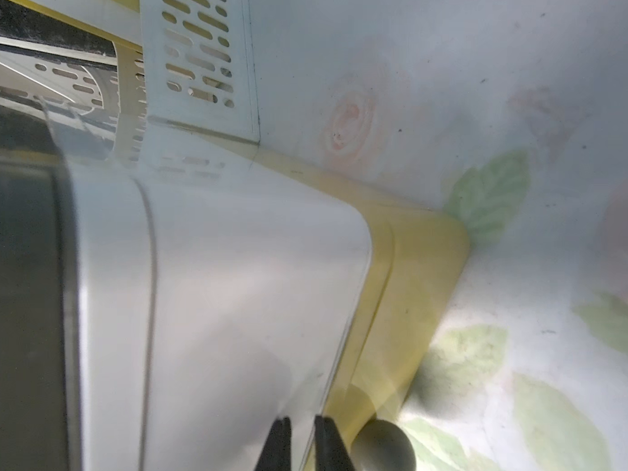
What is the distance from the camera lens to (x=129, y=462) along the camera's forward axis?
2.26 inches

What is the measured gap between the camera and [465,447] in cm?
14.3

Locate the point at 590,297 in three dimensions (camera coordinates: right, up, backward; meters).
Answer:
(0.098, -0.021, -0.115)

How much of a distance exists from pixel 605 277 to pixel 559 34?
84mm

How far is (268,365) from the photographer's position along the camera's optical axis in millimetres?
76

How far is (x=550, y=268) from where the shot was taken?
123mm

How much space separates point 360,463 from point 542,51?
0.171 metres

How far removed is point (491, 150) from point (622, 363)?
0.086 metres

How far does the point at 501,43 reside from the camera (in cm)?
13.7

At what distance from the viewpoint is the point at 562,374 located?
11.9cm

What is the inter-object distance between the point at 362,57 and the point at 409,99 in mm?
44

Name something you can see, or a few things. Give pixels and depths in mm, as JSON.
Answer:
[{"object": "olive knob", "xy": [384, 459], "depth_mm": 127}]

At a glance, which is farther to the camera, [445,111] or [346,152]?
[346,152]

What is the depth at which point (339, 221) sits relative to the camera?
0.085 m

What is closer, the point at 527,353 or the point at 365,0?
the point at 527,353

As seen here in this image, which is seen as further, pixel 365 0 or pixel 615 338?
pixel 365 0

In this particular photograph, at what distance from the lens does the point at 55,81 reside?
12.88 inches

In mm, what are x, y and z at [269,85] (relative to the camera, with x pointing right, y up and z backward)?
(-37, 113, -256)
